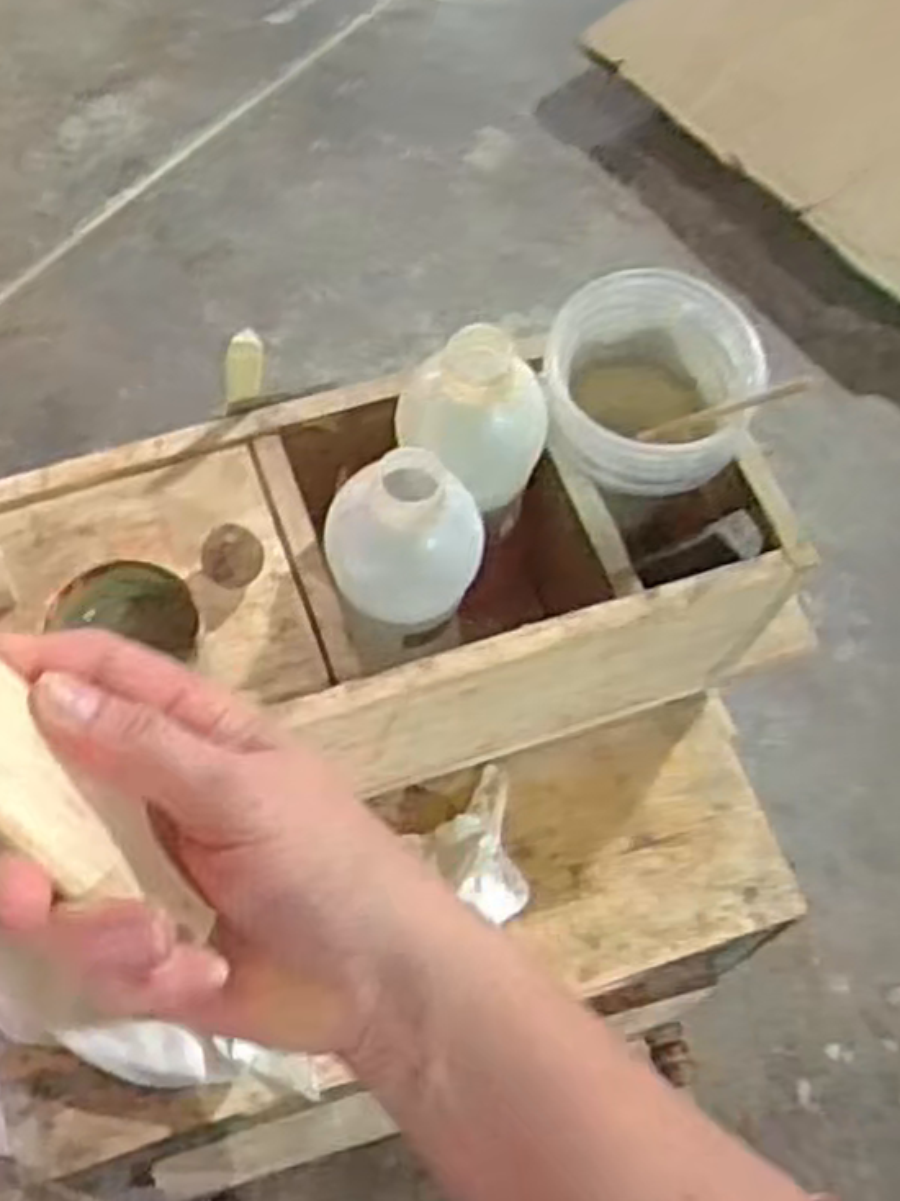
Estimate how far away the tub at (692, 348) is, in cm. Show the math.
Edges: (655, 267), (655, 497)
Real size ≈ 12.6 cm
Size in pixels = 497 - 267 = 230 px
Focal length ≈ 1210 px
Depth = focal length * real size / size in pixels = 1210 * 12.6 / 230 = 66.3 cm
